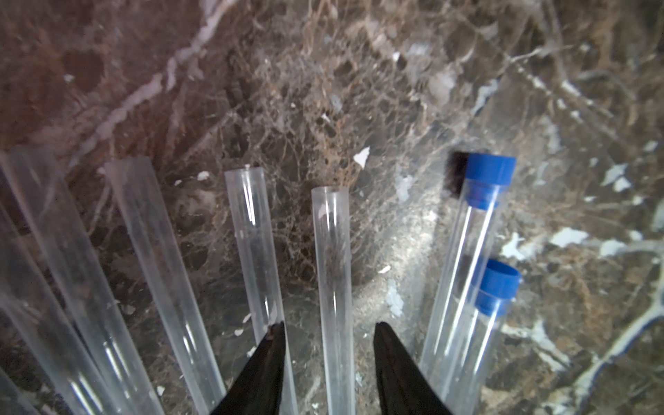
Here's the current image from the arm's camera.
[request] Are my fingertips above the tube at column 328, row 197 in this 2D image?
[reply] No
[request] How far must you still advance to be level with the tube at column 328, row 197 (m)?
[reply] About 0.031 m
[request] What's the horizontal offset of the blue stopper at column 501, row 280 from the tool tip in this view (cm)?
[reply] Right by 7.1 cm
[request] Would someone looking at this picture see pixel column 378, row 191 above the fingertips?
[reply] Yes
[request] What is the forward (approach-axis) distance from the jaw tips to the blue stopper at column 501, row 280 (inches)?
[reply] About 0.3 in
